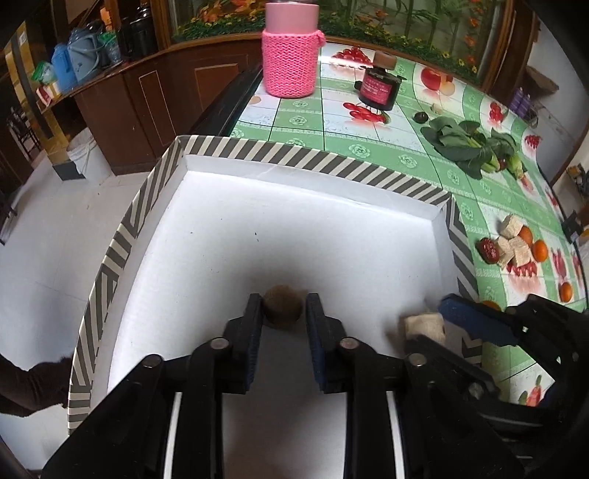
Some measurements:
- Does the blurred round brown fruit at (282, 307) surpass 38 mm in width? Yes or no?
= no
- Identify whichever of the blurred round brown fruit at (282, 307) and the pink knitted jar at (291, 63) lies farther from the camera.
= pink knitted jar
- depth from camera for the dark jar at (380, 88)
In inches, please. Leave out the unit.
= 9.8
